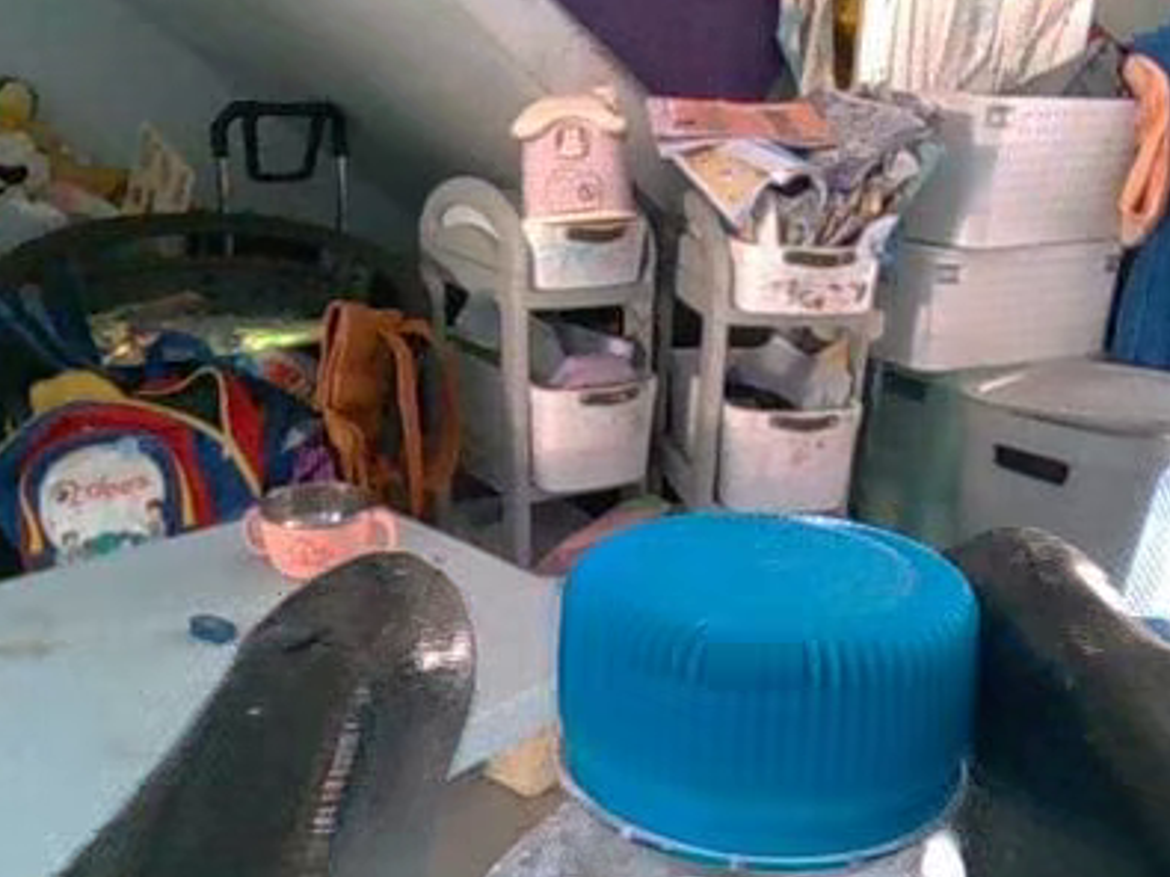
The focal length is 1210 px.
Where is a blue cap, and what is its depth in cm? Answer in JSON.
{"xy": [768, 674], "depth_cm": 7.9}
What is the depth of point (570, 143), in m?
1.549
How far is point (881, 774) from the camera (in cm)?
8.1
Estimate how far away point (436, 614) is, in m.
0.085
